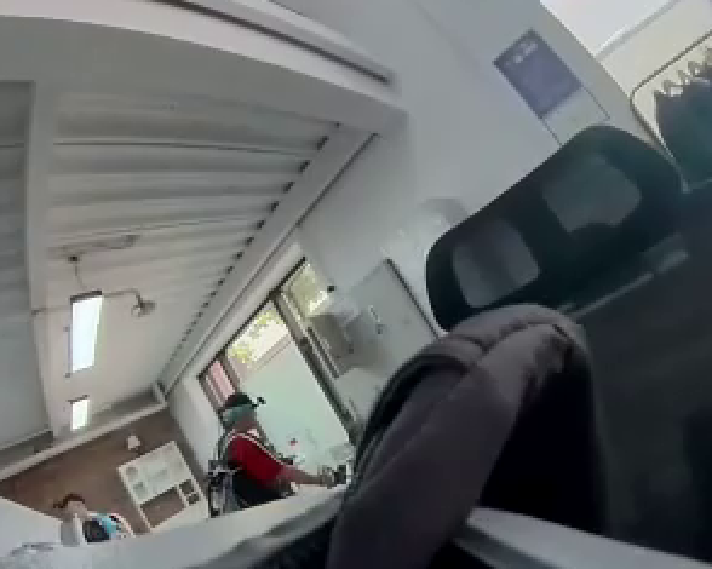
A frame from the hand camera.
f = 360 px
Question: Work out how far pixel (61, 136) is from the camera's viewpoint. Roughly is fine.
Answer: approximately 1.38 m

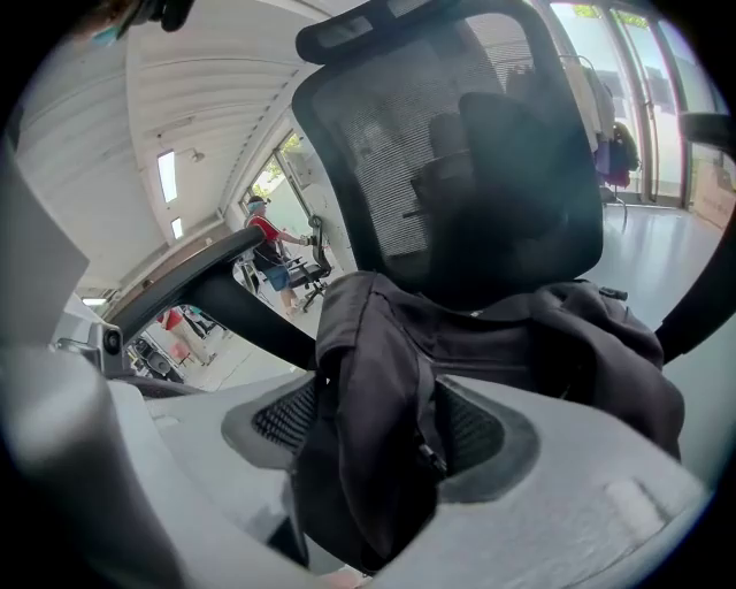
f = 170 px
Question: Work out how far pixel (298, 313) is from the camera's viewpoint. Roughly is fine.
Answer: approximately 2.28 m

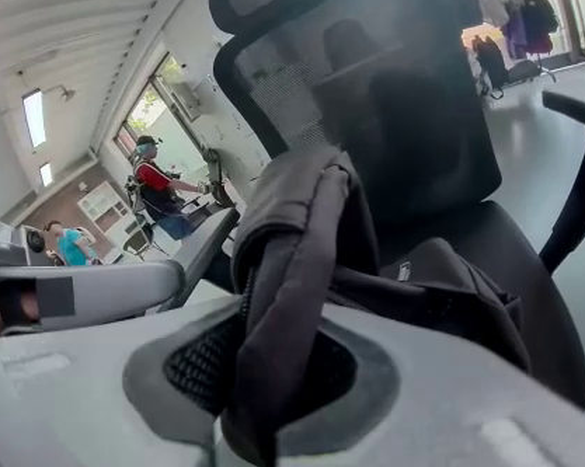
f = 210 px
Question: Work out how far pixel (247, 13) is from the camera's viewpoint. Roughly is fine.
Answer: approximately 0.29 m

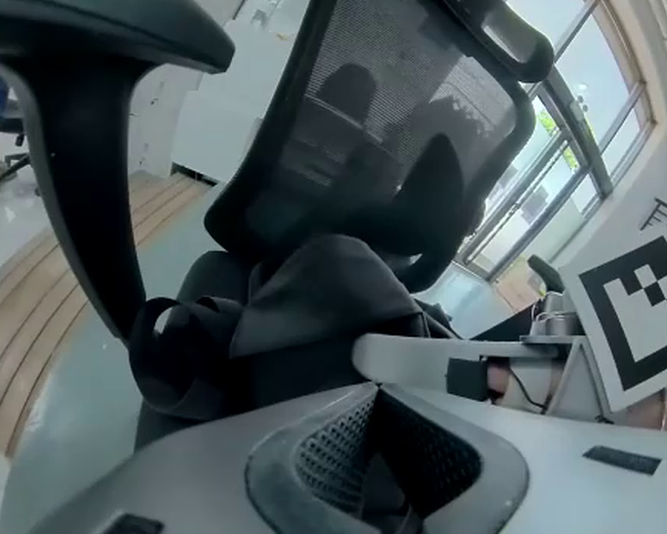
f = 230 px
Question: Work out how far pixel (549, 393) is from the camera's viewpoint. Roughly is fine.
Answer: approximately 0.08 m

